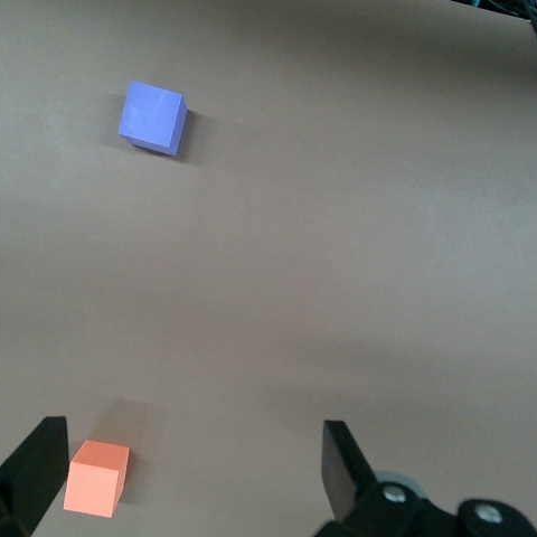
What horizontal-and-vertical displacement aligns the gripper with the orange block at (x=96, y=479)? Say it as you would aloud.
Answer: left: one hundred forty-six millimetres and down: two hundred thirty-seven millimetres
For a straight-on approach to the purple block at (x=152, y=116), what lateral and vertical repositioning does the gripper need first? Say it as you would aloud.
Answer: left: sixty-nine millimetres and up: one hundred ninety-one millimetres
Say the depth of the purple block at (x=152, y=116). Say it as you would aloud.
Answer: four hundred seventy-seven millimetres
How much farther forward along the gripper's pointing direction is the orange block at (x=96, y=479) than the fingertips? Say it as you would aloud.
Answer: three hundred thirty-nine millimetres
